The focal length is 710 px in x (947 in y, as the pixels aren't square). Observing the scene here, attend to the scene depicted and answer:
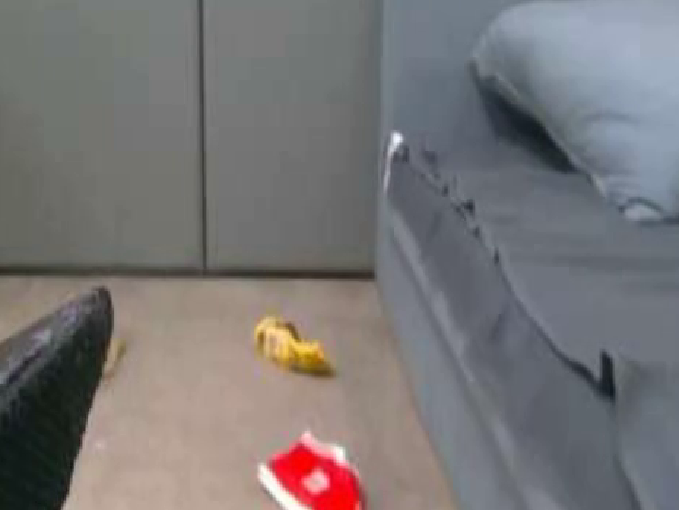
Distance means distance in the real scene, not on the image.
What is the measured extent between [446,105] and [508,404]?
39.59 inches

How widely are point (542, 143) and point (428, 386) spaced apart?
0.547m

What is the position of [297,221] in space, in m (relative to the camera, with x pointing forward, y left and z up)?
(1.830, 0.109, 0.064)

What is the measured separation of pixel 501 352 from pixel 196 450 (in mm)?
583

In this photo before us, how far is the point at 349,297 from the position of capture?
5.612ft

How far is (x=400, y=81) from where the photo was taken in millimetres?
1567

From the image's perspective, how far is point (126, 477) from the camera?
3.308 feet

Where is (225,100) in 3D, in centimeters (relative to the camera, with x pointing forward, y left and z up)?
(172.7, 27.4, 27.8)

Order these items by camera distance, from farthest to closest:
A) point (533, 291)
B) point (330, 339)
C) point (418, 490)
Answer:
point (330, 339) > point (418, 490) > point (533, 291)

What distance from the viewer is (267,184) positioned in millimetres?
1796

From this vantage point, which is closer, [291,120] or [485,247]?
[485,247]

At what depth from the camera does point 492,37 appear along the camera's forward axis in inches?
56.10

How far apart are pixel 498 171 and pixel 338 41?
71.4 cm

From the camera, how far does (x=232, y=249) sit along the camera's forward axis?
1839 millimetres

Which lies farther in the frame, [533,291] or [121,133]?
[121,133]

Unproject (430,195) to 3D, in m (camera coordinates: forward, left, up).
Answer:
(1.043, -0.133, 0.066)

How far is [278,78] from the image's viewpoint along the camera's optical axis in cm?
172.3

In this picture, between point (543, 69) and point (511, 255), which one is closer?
point (511, 255)

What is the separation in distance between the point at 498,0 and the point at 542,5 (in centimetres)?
19.1

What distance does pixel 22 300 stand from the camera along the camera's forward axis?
1.601 metres

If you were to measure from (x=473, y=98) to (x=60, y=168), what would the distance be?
0.992 m

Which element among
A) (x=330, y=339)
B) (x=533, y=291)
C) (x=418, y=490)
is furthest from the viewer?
(x=330, y=339)

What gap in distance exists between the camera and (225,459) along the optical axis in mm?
1059
